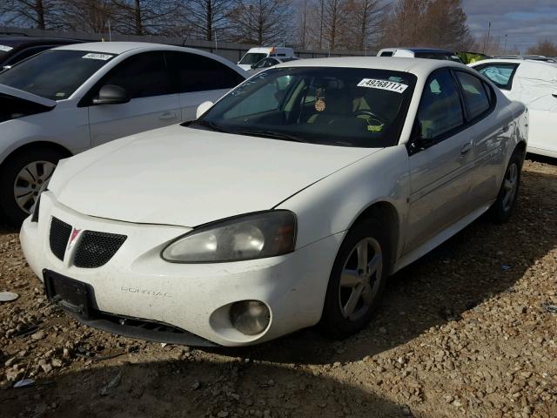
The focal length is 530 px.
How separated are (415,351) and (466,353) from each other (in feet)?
0.90

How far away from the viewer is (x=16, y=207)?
4344mm

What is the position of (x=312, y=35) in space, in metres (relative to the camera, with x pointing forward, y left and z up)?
(58.09, -3.78, 19.11)

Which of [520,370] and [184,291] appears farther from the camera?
[520,370]

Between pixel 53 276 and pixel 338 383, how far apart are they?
1444mm

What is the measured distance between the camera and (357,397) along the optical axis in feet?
7.96

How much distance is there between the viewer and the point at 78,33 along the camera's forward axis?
30.6 m

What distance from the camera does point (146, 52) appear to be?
5418mm

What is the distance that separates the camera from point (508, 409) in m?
2.38

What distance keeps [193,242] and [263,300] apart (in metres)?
0.39

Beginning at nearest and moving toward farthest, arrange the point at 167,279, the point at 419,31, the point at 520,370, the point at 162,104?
the point at 167,279 → the point at 520,370 → the point at 162,104 → the point at 419,31

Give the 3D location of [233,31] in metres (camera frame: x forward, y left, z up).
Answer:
(45.12, 3.83, 15.14)

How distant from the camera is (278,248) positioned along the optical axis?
2.29 meters

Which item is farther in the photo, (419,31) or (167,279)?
(419,31)

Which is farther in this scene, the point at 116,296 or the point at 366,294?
the point at 366,294

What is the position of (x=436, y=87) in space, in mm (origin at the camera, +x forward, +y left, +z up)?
(3676, -1100, 845)

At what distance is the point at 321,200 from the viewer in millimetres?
2473

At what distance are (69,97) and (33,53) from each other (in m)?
4.43

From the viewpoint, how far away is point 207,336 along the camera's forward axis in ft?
7.61

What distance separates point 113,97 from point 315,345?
3.14 meters

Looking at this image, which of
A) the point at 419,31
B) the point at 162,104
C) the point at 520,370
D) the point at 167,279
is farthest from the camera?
the point at 419,31

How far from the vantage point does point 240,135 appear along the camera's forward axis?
338cm

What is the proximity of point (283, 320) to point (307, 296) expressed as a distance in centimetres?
16
